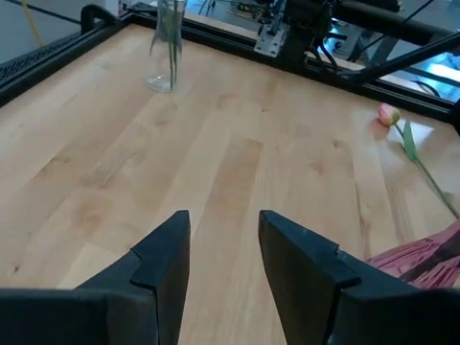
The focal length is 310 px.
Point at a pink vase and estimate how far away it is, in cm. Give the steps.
Pixel: (426, 263)
Endpoints: (427, 236), (454, 282)
Size in pixels = sqrt((454 - 427)^2 + (282 - 236)^2) = 53 px
Actual size ≈ 4.1 cm
Depth = focal length * actual size / size in pixels = 310 * 4.1 / 53 = 24.0 cm
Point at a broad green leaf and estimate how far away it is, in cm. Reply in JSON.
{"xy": [409, 143], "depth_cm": 54.9}
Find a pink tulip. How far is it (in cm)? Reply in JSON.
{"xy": [388, 118], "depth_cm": 57.0}
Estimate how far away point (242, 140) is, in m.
0.470
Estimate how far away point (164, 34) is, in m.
0.480
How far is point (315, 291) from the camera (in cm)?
6.8
